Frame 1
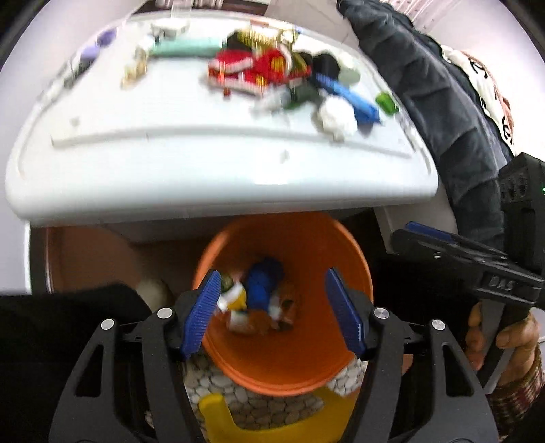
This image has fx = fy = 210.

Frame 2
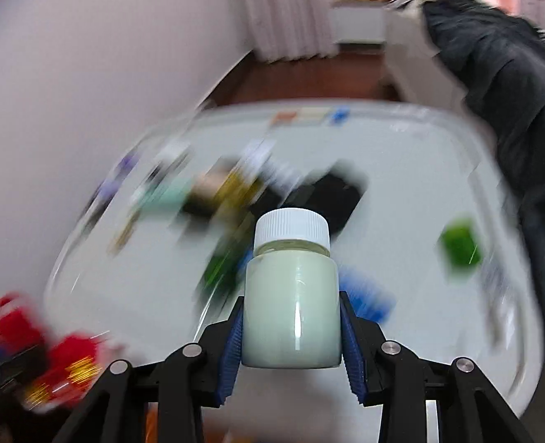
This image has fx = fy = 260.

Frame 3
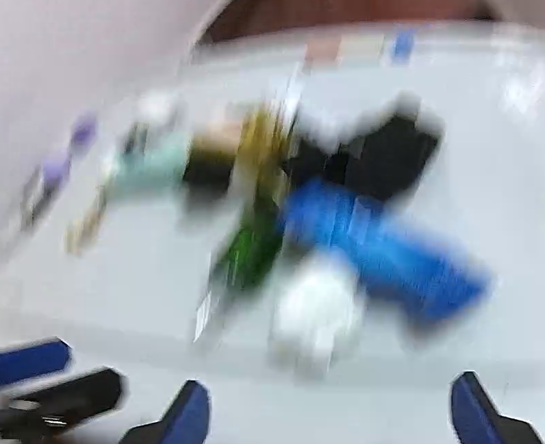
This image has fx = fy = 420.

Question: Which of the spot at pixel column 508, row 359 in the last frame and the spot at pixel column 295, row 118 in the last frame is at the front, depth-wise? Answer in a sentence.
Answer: The spot at pixel column 508, row 359 in the last frame is closer.

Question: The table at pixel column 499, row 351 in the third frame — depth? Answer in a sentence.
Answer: The depth is 0.192 m.

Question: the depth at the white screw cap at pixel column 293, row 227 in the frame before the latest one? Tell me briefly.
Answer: Maybe 0.103 m.

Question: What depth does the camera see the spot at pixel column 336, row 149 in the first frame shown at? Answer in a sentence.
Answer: I'd estimate 0.217 m.

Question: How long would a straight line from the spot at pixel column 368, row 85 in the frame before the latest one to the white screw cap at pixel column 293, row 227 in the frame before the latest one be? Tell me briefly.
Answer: Roughly 1.454 m in a straight line.

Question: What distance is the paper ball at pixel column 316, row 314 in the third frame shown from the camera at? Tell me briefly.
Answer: Close to 0.213 m.

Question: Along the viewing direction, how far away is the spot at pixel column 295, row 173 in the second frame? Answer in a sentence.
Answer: That's 0.310 m.

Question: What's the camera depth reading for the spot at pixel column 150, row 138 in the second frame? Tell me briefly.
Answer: About 0.475 m.

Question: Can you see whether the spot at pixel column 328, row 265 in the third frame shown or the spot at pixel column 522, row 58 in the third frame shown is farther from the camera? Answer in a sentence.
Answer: I think the spot at pixel column 522, row 58 in the third frame shown.

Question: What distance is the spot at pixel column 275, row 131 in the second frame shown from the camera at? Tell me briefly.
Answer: Roughly 0.377 m from the viewpoint.

